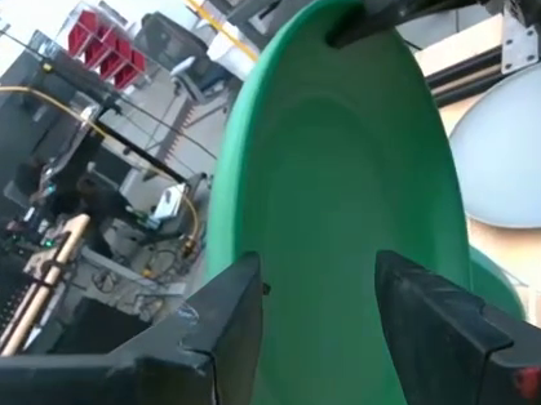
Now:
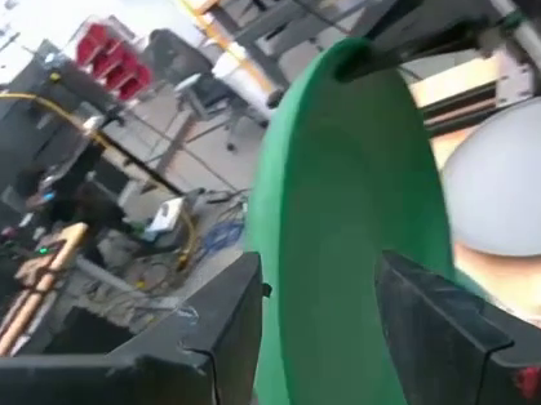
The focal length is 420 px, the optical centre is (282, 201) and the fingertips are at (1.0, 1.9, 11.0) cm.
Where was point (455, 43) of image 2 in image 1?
out of view
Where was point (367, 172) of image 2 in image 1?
[373, 146]
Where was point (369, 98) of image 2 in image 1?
[367, 66]
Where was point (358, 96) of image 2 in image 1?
[353, 63]
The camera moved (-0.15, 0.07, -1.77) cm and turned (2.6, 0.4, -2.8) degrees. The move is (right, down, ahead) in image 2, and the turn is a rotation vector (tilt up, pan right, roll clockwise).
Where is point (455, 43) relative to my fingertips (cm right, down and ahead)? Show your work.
Match in image 1: out of view, so can't triangulate
Depth by eye ~ 21.0 cm
Right of the camera = (x - centre x) * depth / focal length = (455 - 282) * 21.0 / 420 = 8.7 cm
Down from the camera = (y - centre y) * depth / focal length = (43 - 201) * 21.0 / 420 = -7.9 cm
Offset = (right, down, depth) - fingertips = (8.7, -7.9, 21.0) - (1.0, 1.9, 11.0) = (7.7, -9.8, 10.0) cm
Would the fingertips close on that exact spot? no
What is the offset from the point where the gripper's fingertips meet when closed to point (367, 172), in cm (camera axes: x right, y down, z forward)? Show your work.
Match in image 1: (373, 146)
Lens distortion: small
Without the rotation = (373, 146) rotated by (-2.6, -0.4, 2.8) degrees = (372, 170)
Shift in x = 372 - 367 = 5 px, too small to triangulate
Depth by eye ~ 26.6 cm
Right of the camera = (x - centre x) * depth / focal length = (367 - 282) * 26.6 / 420 = 5.4 cm
Down from the camera = (y - centre y) * depth / focal length = (172 - 201) * 26.6 / 420 = -1.8 cm
Offset = (right, down, depth) - fingertips = (5.4, -1.8, 26.6) - (1.0, 1.9, 11.0) = (4.4, -3.7, 15.6) cm
Would the fingertips close on that exact spot? no
